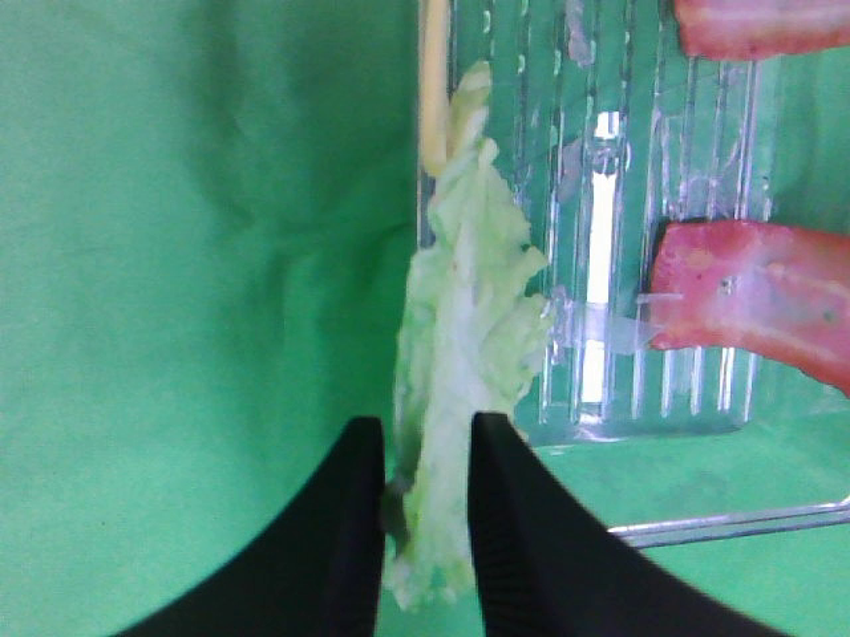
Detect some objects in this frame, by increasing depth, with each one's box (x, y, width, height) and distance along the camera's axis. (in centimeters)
clear plastic tray: [449, 0, 401, 545]; 20.3 cm
red meat slice: [651, 220, 199, 175]; 20.8 cm

